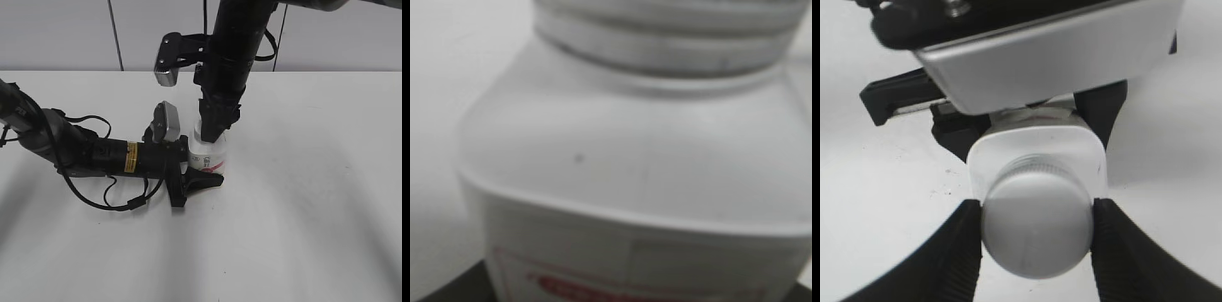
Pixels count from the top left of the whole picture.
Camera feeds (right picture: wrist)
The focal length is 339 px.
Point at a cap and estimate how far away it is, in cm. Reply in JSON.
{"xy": [1036, 233], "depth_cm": 10.8}
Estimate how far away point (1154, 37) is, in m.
0.09
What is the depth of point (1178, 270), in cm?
7.7
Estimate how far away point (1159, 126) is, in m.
0.23
